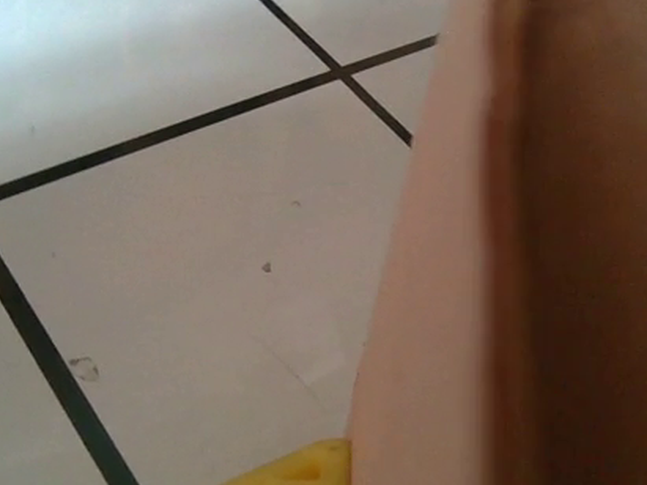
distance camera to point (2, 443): 0.10 m
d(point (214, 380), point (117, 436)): 0.02 m
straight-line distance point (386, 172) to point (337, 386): 0.06 m
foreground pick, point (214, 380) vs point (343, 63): point (214, 380)
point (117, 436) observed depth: 0.10 m
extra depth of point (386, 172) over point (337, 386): 0.04 m
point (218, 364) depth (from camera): 0.12 m
